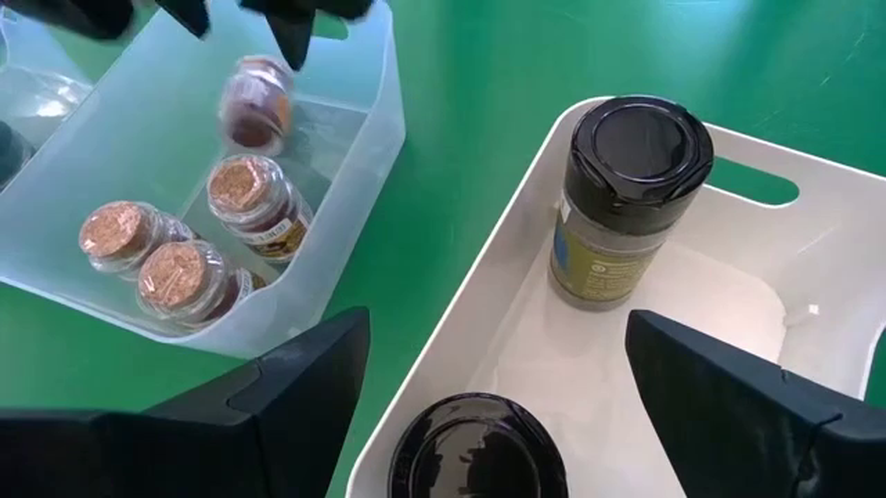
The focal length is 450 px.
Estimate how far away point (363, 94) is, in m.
0.295
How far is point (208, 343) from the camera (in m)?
0.170
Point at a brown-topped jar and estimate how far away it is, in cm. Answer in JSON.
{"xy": [256, 107], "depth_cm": 27.4}
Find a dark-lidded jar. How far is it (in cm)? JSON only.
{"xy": [476, 441], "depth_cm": 11.2}
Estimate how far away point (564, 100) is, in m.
0.292
